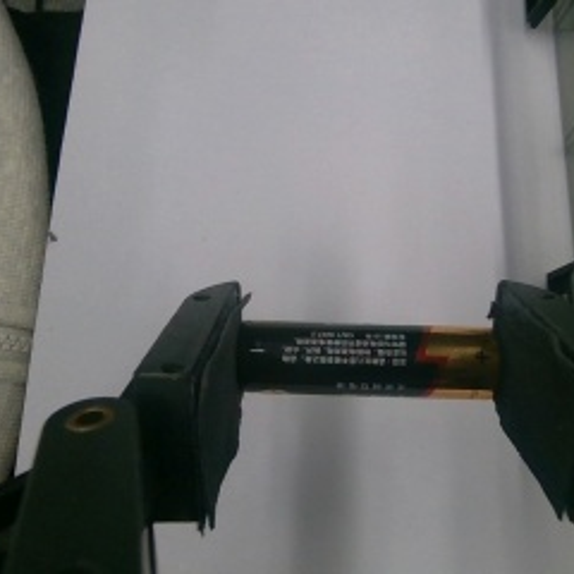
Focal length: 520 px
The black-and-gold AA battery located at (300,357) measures 1.1 centimetres across.
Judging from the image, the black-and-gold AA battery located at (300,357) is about 4.2 centimetres long.
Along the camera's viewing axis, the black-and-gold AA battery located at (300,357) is 8.4 centimetres out.
